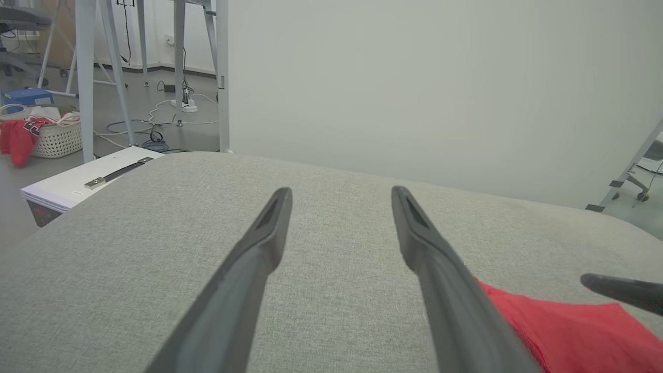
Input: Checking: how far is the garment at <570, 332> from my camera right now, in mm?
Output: Roughly 208 mm
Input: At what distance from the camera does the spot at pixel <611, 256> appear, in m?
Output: Roughly 0.38 m
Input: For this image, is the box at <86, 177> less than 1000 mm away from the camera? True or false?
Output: True
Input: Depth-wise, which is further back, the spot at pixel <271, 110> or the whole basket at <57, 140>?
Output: The whole basket at <57, 140>
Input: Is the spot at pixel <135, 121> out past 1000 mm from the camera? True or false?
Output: True
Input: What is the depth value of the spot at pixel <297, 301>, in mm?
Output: Roughly 237 mm
